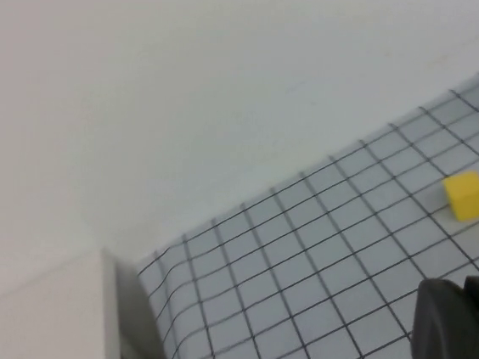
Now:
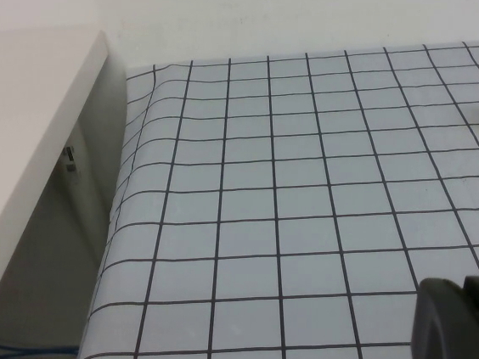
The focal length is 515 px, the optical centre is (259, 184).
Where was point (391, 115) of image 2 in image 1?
[365, 229]
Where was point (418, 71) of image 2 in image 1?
[367, 172]
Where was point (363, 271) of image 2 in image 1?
out of view
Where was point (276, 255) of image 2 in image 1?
out of view
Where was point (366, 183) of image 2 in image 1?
[372, 311]
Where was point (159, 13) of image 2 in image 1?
[142, 215]
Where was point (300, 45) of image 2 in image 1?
[264, 185]
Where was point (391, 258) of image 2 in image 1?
out of view
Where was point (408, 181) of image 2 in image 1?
[403, 295]
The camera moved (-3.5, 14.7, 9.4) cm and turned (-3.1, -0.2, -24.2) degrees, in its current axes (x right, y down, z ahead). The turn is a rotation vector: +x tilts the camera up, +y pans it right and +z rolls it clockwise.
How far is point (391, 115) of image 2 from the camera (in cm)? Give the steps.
Match in image 1: (365, 229)
Lens distortion: small
Without the rotation = (365, 229) rotated by (3.1, 0.2, 24.2) degrees = (344, 241)
Shift in y = 241 - 115 = 126 px
Pixels from centre = 241 - 184 = 57 px
Depth = (focal length · move down - pixels from centre · move ahead) / shift = (515 · 14.7 - 57 · 9.4) / 126 = (7570.5 - 535.8) / 126 = 7034.7 / 126 = 55.8 cm
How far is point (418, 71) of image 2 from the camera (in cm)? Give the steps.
Match in image 1: (367, 172)
Lens distortion: small
Without the rotation = (367, 172) rotated by (3.1, 0.2, 24.2) degrees = (370, 191)
Shift in y = 191 - 71 = 120 px
Pixels from centre = 191 - 184 = 7 px
Depth = (focal length · move down - pixels from centre · move ahead) / shift = (515 · 14.7 - 7 · 9.4) / 120 = (7570.5 - 65.8) / 120 = 7504.7 / 120 = 62.5 cm
